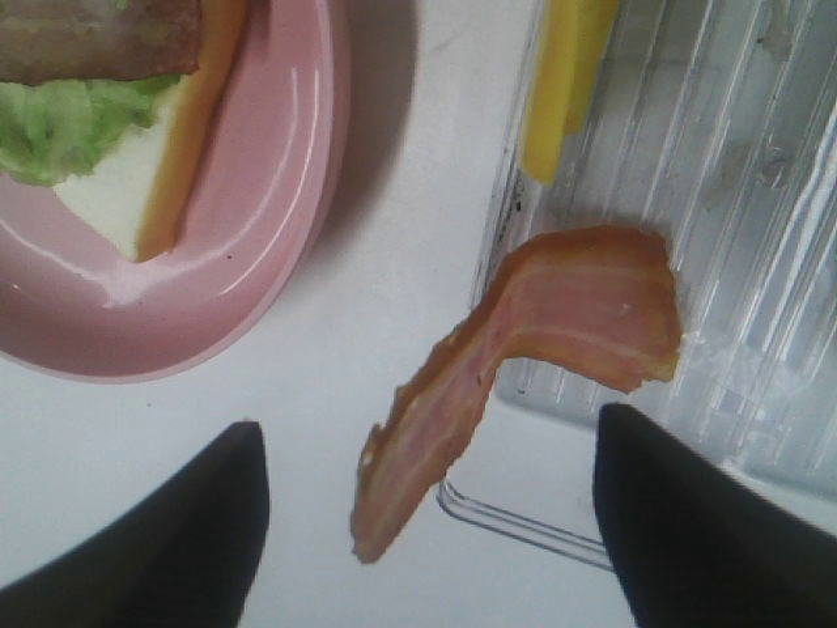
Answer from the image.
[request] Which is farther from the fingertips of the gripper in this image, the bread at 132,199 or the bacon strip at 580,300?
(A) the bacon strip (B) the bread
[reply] B
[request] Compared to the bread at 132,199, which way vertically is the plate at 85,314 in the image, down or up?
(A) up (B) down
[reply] B
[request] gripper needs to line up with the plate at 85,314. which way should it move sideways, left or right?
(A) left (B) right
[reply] A
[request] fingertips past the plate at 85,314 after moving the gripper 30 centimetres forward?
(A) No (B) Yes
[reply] B
